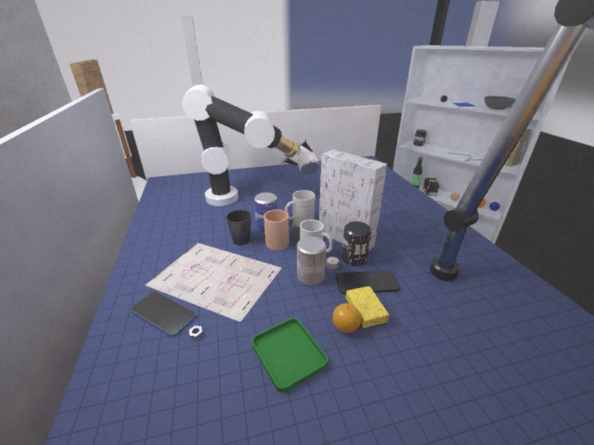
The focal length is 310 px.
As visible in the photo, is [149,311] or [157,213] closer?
[149,311]

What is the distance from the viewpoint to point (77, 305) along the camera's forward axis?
804 millimetres

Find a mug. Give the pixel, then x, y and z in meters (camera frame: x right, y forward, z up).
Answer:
[277, 229], at (-0.058, 0.902, -0.020)

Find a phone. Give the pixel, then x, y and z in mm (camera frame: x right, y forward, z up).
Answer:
(368,279), at (188, 815, -151)

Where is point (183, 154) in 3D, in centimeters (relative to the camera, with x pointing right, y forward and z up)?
(-52.1, 141.1, 31.2)

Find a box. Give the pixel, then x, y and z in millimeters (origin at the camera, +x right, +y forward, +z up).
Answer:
[350,192], at (150, 867, 85)

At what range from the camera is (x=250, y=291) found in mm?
791

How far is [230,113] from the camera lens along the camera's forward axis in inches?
38.89

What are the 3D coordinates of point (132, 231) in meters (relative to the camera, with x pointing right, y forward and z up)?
(-0.554, 1.035, -0.030)

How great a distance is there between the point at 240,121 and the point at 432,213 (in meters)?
0.750

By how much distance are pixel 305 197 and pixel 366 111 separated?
714mm

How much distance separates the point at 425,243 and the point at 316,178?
600 millimetres

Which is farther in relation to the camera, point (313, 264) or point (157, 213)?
point (157, 213)

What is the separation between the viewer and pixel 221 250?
3.083 ft

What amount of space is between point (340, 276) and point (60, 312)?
0.683 metres

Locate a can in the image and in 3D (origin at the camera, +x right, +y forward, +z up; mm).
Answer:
(306, 160), at (36, 1137, 228)

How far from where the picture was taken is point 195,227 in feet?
3.455

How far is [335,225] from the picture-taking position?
960 mm

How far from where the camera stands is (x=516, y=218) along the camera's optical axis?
2.409 meters

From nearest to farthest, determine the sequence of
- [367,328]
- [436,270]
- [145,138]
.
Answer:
[367,328]
[436,270]
[145,138]

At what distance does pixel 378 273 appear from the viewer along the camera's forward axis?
834 millimetres
